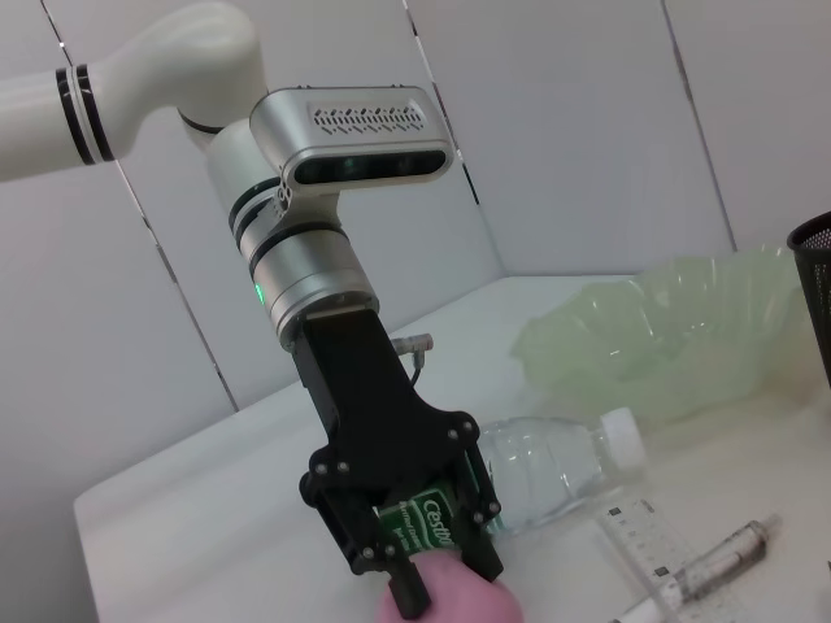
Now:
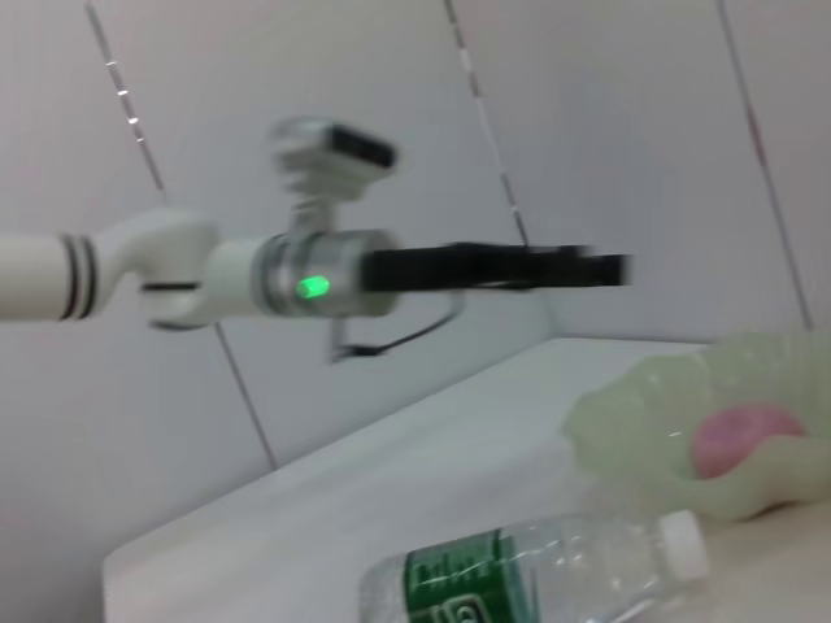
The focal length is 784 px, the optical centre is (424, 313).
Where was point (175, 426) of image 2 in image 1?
[136, 372]
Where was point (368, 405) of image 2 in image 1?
hidden
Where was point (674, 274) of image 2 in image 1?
[612, 208]
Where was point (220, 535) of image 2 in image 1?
[188, 472]
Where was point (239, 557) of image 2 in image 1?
[210, 489]
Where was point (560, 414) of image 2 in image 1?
[509, 343]
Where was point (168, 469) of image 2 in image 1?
[130, 414]
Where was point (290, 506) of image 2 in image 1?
[255, 442]
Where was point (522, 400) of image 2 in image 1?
[473, 333]
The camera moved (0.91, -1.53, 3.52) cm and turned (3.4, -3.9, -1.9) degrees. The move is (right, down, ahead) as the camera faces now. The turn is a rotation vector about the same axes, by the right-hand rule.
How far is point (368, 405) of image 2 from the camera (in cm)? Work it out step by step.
Same point in image 1: hidden, so can't triangulate
Depth: about 100.2 cm
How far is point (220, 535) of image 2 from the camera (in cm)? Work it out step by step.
Same point in image 1: (188, 472)
Lens distortion: small
With the camera's turn undone = (188, 472) rotated by (-3.4, 3.9, 1.9) degrees = (237, 511)
Disparity in y = 511 - 535 = -24 px
Pixels from centre = 511 - 313 = 198 px
Depth = (focal length * move down - pixels from centre * move ahead) / disparity = (784 * (-1.53) - 198 * 3.52) / (-24) = (-1199.52 - 696.96) / (-24) = -1896.48 / (-24) = 79.0 cm
